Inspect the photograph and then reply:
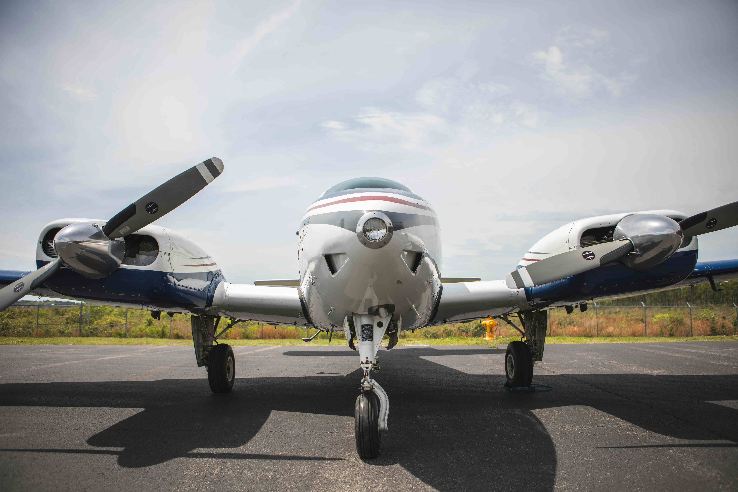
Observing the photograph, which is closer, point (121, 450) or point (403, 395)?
point (121, 450)

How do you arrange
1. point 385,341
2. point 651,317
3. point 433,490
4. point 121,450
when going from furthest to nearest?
point 651,317, point 385,341, point 121,450, point 433,490

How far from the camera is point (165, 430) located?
196 inches

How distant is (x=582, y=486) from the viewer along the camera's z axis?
332cm

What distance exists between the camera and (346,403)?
6.57 m

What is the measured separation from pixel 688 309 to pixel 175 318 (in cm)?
3849

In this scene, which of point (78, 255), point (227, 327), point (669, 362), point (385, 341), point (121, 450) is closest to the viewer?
point (121, 450)

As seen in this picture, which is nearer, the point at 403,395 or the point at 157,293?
the point at 157,293

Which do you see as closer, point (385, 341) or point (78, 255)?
point (78, 255)

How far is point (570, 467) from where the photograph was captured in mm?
3734

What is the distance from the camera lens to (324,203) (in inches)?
164

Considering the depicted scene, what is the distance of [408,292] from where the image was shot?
429cm

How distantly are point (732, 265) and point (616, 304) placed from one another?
5864cm

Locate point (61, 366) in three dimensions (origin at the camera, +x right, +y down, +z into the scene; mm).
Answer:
(-8675, 3394, 10859)

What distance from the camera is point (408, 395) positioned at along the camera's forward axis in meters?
7.19

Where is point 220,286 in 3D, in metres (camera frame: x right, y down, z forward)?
(-2.64, 0.72, 6.86)

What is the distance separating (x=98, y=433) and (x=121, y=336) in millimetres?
22614

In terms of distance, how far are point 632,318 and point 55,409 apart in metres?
32.6

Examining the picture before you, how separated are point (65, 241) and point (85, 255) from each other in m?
0.30

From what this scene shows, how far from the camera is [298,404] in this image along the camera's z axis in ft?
21.4

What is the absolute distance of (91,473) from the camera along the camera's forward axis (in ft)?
11.8

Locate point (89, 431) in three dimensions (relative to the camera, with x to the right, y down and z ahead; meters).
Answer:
(-3.54, 2.36, 4.89)

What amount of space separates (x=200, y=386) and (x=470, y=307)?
5.90 m
